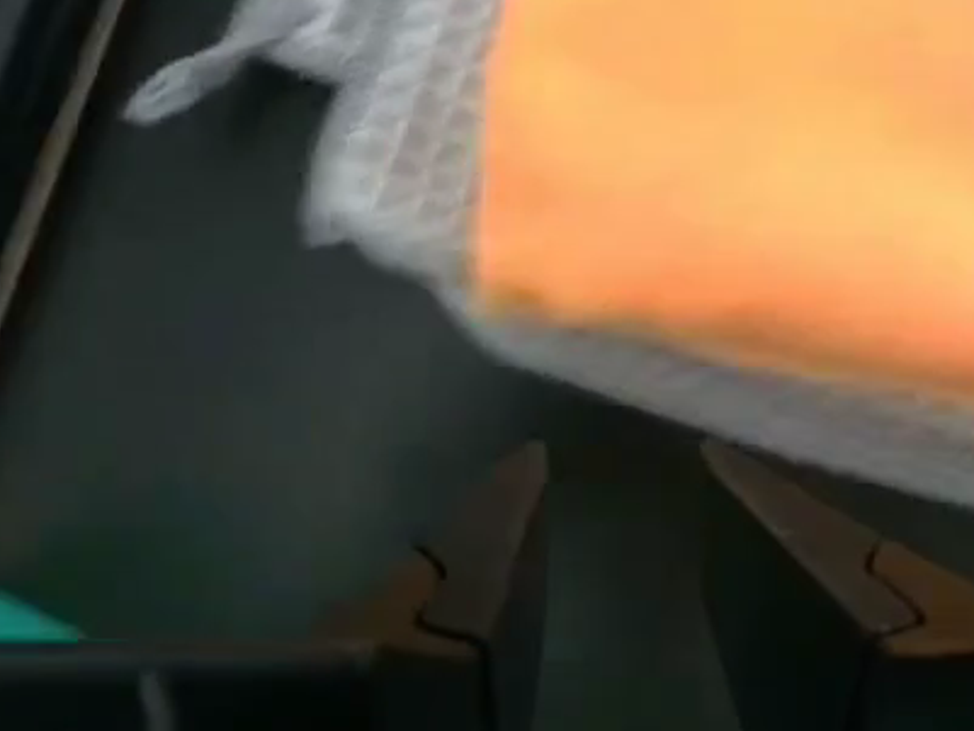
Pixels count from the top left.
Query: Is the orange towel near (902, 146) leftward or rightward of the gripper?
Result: right
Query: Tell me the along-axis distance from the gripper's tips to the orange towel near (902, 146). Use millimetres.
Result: 28
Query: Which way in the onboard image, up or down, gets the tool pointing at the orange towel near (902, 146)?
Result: up
